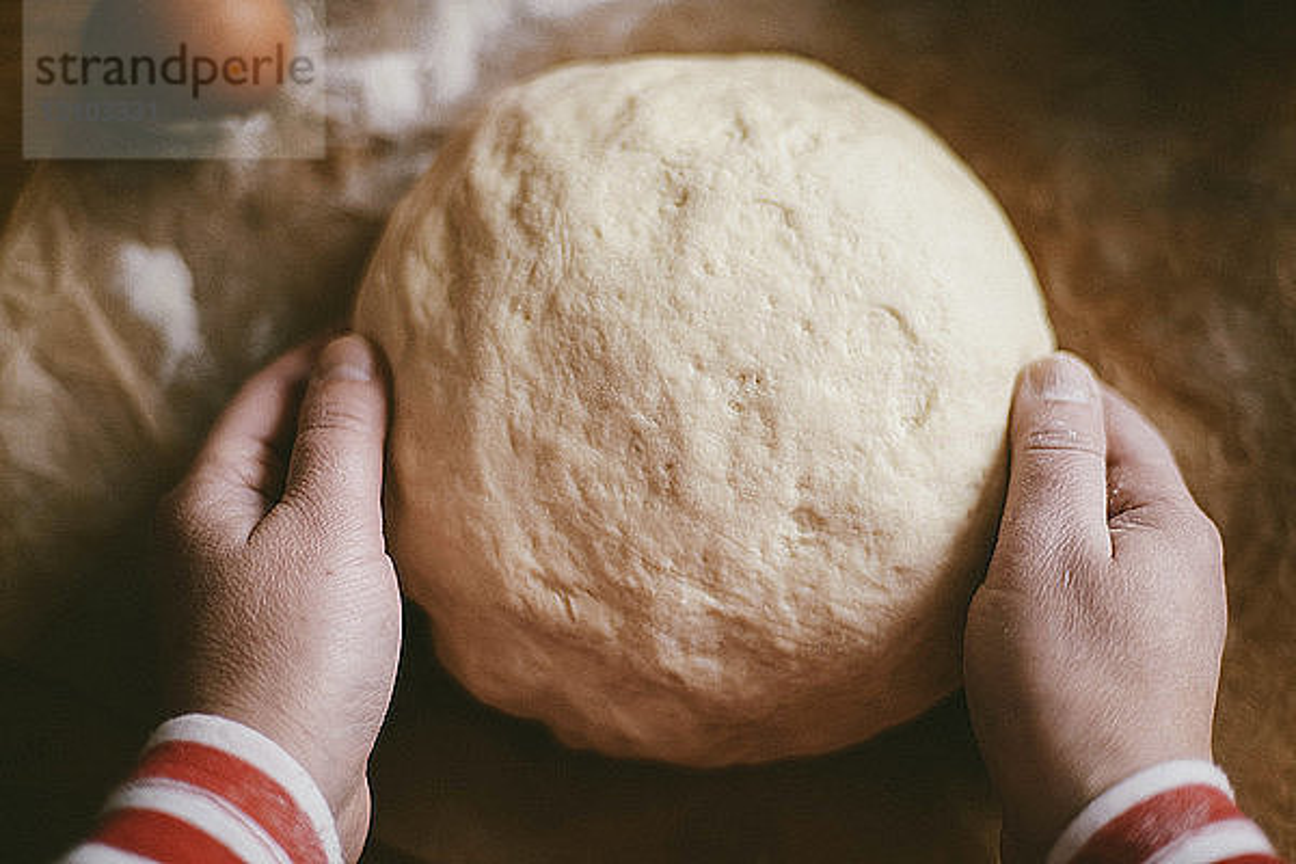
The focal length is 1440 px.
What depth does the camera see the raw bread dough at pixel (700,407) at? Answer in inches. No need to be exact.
Depth: 18 in.
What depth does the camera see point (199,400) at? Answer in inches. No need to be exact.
Depth: 22 in.
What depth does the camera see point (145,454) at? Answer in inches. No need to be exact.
Depth: 22 in.
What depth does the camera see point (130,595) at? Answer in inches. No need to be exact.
Depth: 21 in.
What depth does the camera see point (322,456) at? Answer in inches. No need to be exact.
Depth: 18 in.
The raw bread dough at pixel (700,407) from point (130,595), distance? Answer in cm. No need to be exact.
I get 24 cm.
